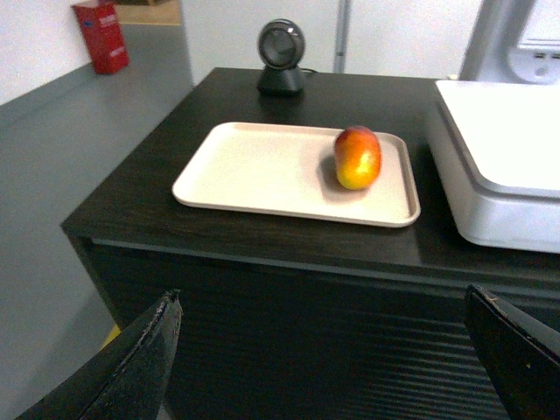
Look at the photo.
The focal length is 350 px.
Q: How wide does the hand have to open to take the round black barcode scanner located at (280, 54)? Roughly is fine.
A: 83 mm
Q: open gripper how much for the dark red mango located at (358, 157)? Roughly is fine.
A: 59 mm
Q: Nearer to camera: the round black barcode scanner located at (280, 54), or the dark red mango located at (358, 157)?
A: the dark red mango
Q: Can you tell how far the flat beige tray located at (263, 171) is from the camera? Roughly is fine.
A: 494 mm
